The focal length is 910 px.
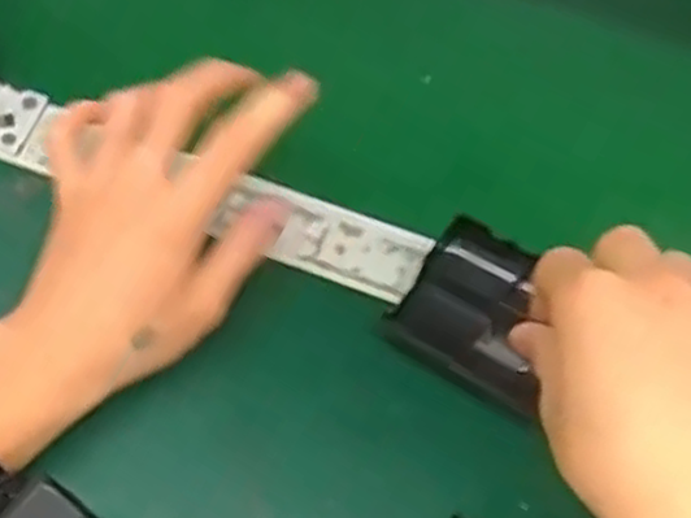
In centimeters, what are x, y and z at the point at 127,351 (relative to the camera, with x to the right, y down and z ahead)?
(-9.3, 3.9, 37.9)

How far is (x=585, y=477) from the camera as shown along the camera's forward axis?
32.3cm

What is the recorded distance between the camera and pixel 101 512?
38.1 cm

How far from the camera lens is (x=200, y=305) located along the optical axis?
1.303ft

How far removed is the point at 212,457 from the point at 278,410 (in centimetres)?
3.8

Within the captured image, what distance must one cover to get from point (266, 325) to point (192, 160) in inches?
3.26

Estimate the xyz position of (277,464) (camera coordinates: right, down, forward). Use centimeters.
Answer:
(-3.2, 9.5, 41.4)

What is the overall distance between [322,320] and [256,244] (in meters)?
0.05

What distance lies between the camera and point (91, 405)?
37.8 cm

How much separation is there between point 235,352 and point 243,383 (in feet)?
0.05

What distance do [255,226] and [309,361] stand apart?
6.8 centimetres

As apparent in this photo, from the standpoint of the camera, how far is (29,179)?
0.46 meters

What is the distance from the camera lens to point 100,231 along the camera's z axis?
383mm

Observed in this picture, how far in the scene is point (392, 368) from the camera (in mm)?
427

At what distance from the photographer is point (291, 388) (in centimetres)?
41.8

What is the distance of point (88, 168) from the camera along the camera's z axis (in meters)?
0.40

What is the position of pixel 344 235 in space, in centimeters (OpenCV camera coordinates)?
(-0.2, -1.1, 46.8)
